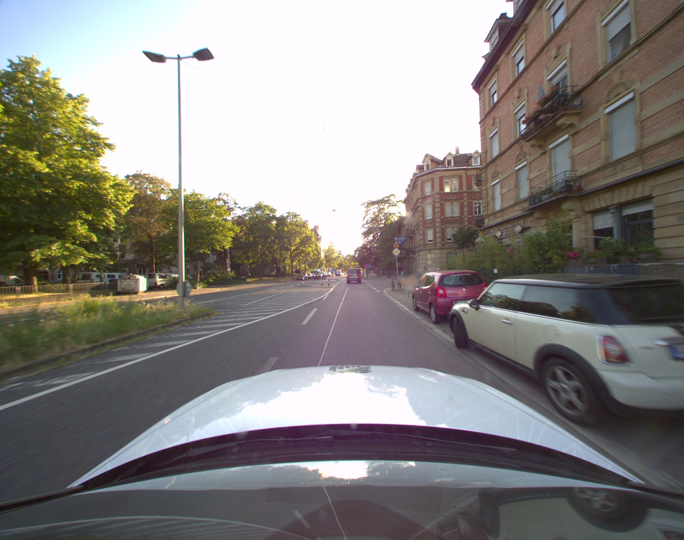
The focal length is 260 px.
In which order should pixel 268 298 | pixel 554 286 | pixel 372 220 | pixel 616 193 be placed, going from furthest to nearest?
pixel 372 220 → pixel 268 298 → pixel 616 193 → pixel 554 286

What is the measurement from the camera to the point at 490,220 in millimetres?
19164

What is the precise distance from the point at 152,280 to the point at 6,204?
1347cm

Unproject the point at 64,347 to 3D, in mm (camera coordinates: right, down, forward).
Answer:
(-5104, 1409, 4631)

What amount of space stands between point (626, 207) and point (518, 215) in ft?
18.4

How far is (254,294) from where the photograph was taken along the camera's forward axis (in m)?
16.9

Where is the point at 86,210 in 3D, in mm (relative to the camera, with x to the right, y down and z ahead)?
(-19904, -4359, 19542)

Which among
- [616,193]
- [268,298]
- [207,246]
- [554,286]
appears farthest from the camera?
[207,246]

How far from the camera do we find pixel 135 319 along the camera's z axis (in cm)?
615

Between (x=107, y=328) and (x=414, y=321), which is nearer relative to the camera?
(x=107, y=328)

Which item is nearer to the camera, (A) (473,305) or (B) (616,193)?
(A) (473,305)

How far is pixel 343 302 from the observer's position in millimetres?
12094

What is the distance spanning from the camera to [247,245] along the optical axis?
1673 inches

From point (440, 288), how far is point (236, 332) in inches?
216

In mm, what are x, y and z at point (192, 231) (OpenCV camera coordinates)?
(-17037, -3995, 28287)

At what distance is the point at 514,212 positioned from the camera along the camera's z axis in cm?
1617

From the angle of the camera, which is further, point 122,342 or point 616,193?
point 616,193

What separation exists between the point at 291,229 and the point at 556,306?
177 feet

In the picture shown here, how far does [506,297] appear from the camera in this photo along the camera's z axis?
3947mm

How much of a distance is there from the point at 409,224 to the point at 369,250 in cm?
1706

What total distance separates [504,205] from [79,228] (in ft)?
94.4

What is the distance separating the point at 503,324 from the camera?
3574 mm

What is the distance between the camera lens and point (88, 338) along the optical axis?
16.7ft
